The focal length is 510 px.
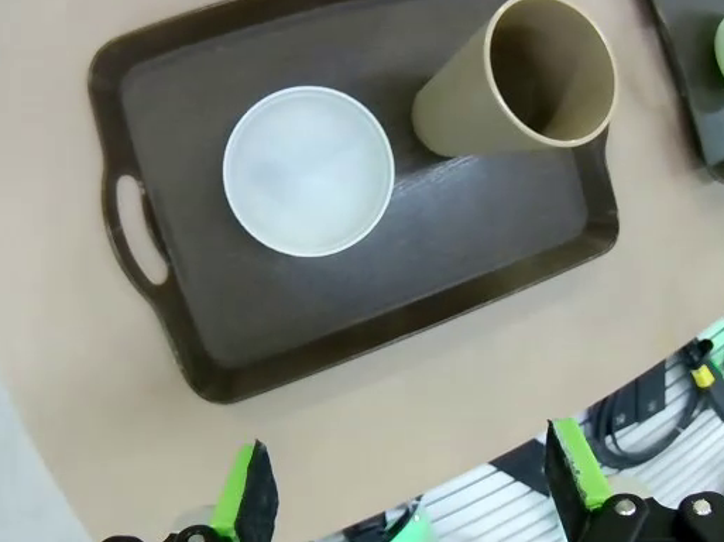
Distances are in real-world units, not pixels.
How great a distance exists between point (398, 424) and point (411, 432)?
17 millimetres

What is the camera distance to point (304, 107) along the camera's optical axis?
36.7cm

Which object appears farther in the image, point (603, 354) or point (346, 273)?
point (603, 354)

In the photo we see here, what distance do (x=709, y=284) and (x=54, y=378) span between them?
2.366 feet

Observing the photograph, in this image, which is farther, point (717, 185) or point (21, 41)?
point (717, 185)

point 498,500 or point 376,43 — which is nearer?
point 376,43

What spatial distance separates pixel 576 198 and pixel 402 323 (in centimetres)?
22.1

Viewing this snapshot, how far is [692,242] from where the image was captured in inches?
21.32

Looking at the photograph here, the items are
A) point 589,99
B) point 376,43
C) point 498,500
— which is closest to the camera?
point 589,99

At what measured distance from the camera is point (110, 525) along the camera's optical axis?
0.38 m

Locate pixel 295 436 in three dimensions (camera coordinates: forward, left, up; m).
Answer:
(0.417, 0.057, -0.141)

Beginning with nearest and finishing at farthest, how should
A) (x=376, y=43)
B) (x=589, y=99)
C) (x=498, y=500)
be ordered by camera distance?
(x=589, y=99) < (x=376, y=43) < (x=498, y=500)

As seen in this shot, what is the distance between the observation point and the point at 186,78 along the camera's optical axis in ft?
1.16

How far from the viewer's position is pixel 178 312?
37.3 centimetres

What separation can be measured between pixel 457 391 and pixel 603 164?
25.9 centimetres

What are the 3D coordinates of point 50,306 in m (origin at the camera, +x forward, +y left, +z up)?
(0.342, 0.239, -0.029)

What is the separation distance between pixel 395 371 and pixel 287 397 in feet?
0.32

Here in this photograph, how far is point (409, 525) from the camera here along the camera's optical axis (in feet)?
2.05

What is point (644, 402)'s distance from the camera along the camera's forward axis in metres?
0.70

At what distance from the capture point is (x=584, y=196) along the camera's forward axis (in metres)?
0.47

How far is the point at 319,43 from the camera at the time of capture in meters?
0.38

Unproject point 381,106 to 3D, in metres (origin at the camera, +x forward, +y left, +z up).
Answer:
(0.402, -0.016, 0.134)

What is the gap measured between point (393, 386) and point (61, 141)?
33.9 centimetres
